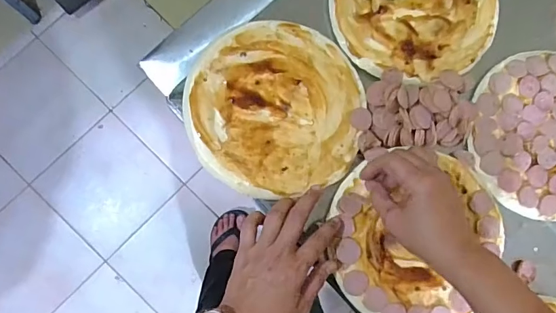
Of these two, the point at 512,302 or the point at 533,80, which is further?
the point at 533,80

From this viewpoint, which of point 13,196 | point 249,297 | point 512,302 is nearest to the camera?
point 512,302

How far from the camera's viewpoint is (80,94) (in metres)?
1.322

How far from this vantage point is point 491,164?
52.0cm

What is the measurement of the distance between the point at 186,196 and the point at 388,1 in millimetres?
924

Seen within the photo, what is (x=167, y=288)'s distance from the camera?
126.2cm

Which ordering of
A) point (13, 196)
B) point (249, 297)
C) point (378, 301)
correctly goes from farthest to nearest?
point (13, 196), point (378, 301), point (249, 297)

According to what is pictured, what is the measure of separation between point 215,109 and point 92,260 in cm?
96.6

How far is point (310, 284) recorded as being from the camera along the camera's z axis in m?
0.441

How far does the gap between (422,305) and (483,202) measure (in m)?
0.139

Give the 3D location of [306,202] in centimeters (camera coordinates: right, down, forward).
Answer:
(2.9, 4.7, 44.8)

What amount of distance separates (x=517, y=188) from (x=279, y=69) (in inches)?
12.33

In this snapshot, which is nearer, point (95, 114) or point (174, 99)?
point (174, 99)

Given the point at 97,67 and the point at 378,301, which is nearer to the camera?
the point at 378,301

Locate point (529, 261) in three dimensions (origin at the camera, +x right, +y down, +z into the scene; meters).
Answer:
(0.305, 0.127, 0.532)

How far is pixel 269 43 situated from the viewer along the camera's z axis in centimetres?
50.3

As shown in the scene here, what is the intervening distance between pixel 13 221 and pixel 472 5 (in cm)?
130.2

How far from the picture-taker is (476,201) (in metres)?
0.512

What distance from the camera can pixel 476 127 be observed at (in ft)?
1.717

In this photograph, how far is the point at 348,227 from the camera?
1.612ft

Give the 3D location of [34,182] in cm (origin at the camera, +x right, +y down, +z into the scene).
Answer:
(-71.3, 7.6, 128.2)

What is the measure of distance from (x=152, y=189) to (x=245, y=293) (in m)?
0.950

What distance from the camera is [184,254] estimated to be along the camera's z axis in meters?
1.281
